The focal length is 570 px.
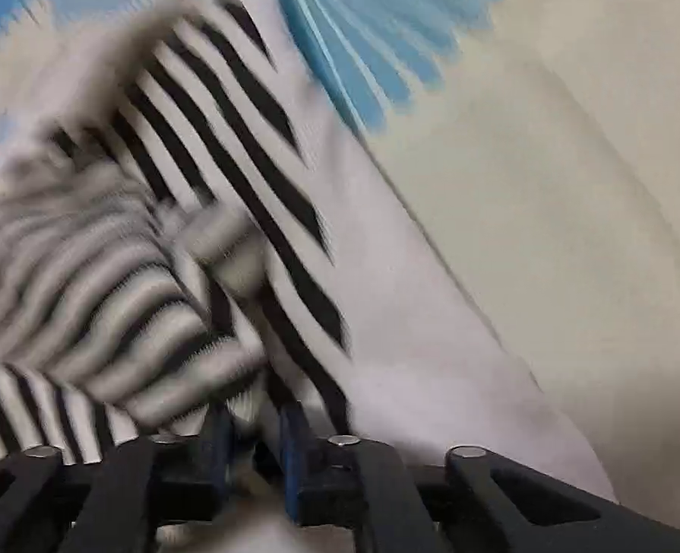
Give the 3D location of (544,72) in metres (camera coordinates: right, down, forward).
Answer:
(0.085, -0.082, 0.212)

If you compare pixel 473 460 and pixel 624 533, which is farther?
pixel 473 460

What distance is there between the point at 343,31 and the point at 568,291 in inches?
6.22

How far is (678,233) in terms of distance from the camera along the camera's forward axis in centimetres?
17.6

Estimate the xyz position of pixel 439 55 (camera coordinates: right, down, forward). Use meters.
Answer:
(0.045, -0.095, 0.231)

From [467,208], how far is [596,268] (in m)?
0.05

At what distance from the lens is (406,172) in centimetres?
21.9

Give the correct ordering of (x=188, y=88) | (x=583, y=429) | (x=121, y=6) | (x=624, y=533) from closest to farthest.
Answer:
(x=624, y=533), (x=583, y=429), (x=188, y=88), (x=121, y=6)

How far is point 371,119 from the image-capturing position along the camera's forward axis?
233mm

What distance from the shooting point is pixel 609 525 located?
0.07 metres

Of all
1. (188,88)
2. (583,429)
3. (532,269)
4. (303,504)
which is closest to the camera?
(303,504)

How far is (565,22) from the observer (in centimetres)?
21.6

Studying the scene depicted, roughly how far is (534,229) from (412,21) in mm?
115

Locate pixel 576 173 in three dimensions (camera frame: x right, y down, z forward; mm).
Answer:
(88, -38, 195)

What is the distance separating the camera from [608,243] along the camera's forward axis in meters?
0.18

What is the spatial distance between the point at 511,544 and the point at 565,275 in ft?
0.45

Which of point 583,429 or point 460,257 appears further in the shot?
point 460,257

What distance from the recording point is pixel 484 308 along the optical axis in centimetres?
19.2

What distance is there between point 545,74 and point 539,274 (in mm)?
85

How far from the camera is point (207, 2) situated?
24.7 centimetres

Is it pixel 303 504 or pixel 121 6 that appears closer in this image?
pixel 303 504

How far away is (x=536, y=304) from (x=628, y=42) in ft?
0.40

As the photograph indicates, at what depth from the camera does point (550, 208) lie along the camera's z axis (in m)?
0.20
